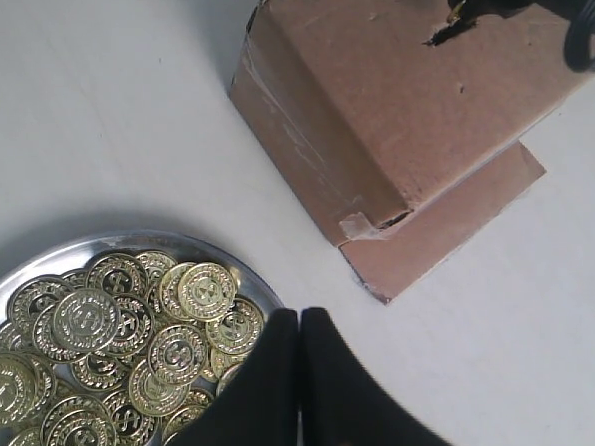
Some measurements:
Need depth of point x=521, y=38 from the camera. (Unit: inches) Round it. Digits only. 12
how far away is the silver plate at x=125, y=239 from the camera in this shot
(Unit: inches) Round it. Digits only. 11
